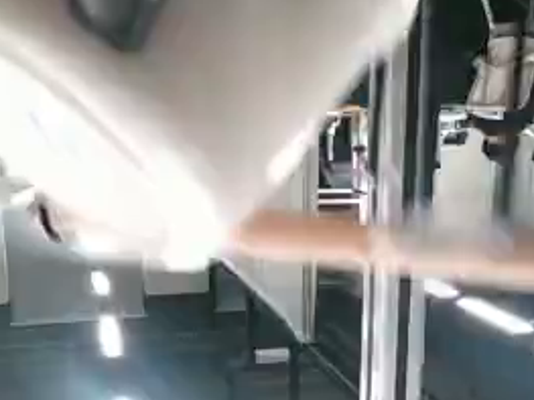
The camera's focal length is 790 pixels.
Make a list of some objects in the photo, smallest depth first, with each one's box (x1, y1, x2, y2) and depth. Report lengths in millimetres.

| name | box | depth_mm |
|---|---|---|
| ceiling light | [457, 296, 534, 335] | 6684 |
| ceiling light | [97, 315, 124, 359] | 7134 |

